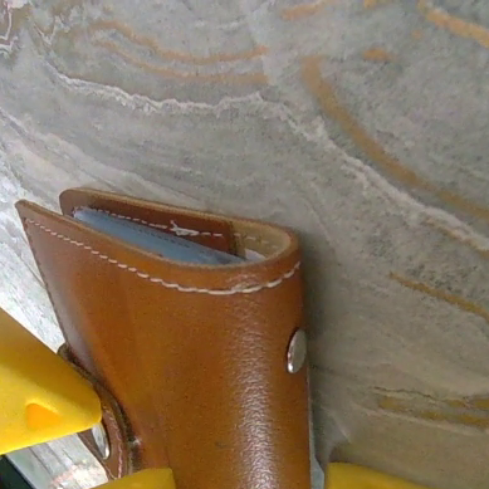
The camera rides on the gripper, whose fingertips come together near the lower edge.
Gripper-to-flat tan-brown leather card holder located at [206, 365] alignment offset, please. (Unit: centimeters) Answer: 0.7 left, 3.3 up
